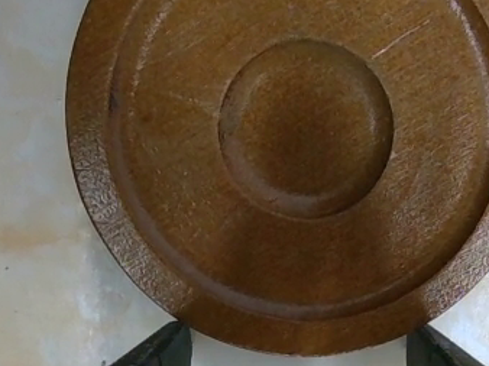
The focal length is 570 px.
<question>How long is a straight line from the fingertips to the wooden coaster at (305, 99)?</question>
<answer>0.061 m</answer>
